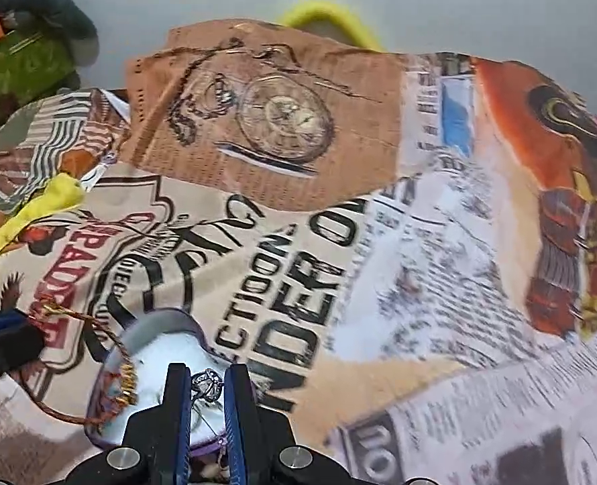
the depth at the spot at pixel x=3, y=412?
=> 21.7 centimeters
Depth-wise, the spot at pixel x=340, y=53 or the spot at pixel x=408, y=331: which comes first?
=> the spot at pixel x=408, y=331
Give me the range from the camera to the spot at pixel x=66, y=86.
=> 147.3 centimeters
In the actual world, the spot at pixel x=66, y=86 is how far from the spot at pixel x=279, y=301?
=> 167.3 centimeters
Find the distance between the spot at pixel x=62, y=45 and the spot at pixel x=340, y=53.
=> 133.7 centimeters
